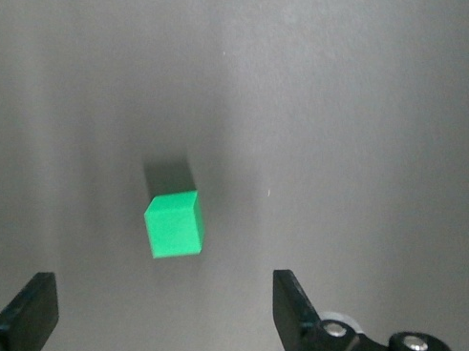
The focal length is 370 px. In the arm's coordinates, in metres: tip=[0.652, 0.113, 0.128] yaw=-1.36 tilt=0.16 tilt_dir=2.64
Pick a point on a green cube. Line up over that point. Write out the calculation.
Green cube: at (174, 223)
Where the gripper would land: (188, 215)
Offset right in the picture ≈ -0.010 m
Offset up in the picture ≈ -0.006 m
Picture right, in the arm's axes = (cos(yaw), sin(yaw)) = (cos(-1.36), sin(-1.36)) = (0.209, -0.978)
Picture up, in the arm's axes = (-sin(yaw), cos(yaw)) = (0.978, 0.209)
Move = offset right * picture right + offset up * picture up = -0.010 * (0.209, -0.978) + (-0.006) * (0.978, 0.209) = (-0.008, 0.009) m
New position = tip + move = (0.652, 0.113) + (-0.008, 0.009) = (0.644, 0.122) m
Distance to move = sqrt((-0.008)^2 + 0.009^2) = 0.012 m
Lined up already (within 0.02 m)? 0.012 < 0.02, so yes
